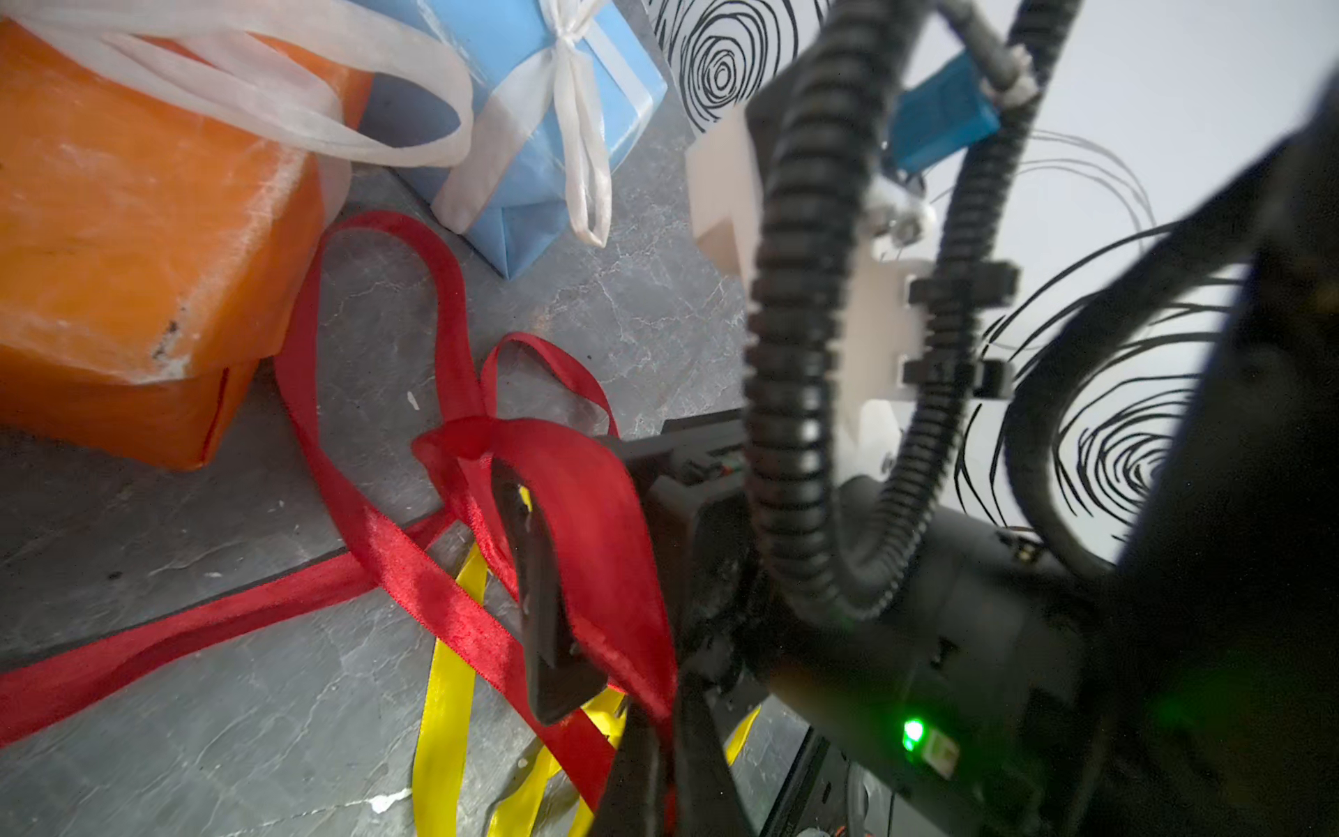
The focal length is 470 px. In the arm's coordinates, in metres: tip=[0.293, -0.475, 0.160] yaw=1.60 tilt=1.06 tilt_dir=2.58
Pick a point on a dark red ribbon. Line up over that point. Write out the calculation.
Dark red ribbon: at (406, 566)
Spot straight below the gripper: (579, 672)
Offset right in the image: about -0.010 m
Offset up in the image: about 0.027 m
Image right, in the arm's axes = (cos(yaw), sin(yaw)) = (cos(1.60), sin(1.60)) = (-0.029, 1.000)
Image up, in the arm's axes = (-sin(yaw), cos(yaw)) = (-1.000, -0.029)
Move = offset right * image right + offset up * image up = -0.010 * (-0.029, 1.000) + 0.027 * (-1.000, -0.029) = (-0.027, -0.011) m
New position = tip + move = (0.293, -0.475) + (-0.027, -0.011) = (0.266, -0.486) m
Length of the move = sqrt((-0.027)^2 + (-0.011)^2) = 0.029 m
Lined up already (within 0.02 m)? 0.029 >= 0.02, so no
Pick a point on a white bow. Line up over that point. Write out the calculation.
White bow: at (580, 130)
Spot straight below the gripper: (579, 672)
Offset right in the image: about 0.007 m
Offset up in the image: about 0.198 m
Image right, in the arm's axes = (cos(yaw), sin(yaw)) = (cos(1.60), sin(1.60)) = (-0.029, 1.000)
Image up, in the arm's axes = (-sin(yaw), cos(yaw)) = (-1.000, -0.029)
Move = offset right * image right + offset up * image up = 0.007 * (-0.029, 1.000) + 0.198 * (-1.000, -0.029) = (-0.198, 0.001) m
New position = tip + move = (0.293, -0.475) + (-0.198, 0.001) = (0.095, -0.474) m
Length of the move = sqrt((-0.198)^2 + 0.001^2) = 0.198 m
Lined up already (within 0.02 m)? 0.198 >= 0.02, so no
